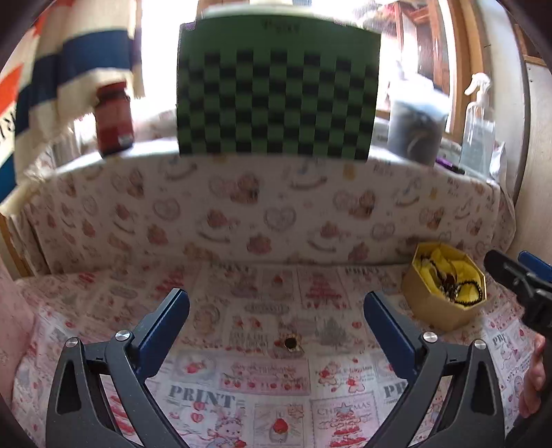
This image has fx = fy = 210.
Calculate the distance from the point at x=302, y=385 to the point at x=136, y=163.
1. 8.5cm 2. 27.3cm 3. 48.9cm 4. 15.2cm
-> 2
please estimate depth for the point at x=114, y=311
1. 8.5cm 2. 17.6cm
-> 2
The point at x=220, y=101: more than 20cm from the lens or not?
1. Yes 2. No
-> 2
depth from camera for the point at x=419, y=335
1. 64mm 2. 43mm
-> 1
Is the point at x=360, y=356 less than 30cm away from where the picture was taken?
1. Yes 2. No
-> 1
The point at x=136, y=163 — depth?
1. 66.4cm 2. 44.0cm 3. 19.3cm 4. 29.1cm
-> 3
